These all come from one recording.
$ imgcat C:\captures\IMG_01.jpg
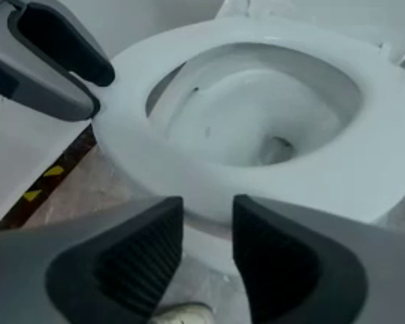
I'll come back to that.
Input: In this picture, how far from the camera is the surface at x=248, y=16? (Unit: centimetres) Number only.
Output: 41.4
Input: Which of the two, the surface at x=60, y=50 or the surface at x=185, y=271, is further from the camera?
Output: surface at x=185, y=271
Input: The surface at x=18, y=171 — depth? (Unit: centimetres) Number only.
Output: 62.1
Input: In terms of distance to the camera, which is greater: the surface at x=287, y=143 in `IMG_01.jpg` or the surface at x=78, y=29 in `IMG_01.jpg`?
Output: surface at x=287, y=143 in `IMG_01.jpg`
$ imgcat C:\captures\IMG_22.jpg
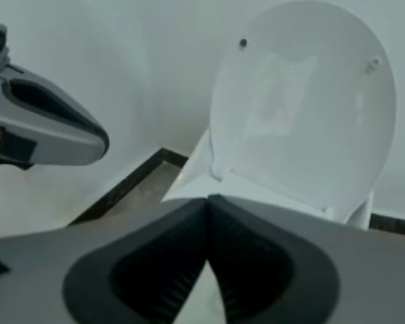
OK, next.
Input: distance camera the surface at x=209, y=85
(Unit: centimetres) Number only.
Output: 86.0
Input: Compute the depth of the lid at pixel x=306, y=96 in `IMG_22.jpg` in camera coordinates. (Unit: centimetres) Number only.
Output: 39.6
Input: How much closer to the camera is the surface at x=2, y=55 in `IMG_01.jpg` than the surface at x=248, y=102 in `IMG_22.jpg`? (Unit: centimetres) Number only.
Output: 38.0
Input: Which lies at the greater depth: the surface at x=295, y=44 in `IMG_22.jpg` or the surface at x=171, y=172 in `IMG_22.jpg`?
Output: surface at x=171, y=172 in `IMG_22.jpg`
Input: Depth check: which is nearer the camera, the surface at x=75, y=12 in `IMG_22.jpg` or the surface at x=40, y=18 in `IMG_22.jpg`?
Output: surface at x=40, y=18 in `IMG_22.jpg`
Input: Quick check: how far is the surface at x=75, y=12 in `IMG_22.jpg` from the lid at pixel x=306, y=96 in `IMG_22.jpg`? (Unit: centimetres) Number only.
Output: 74.2
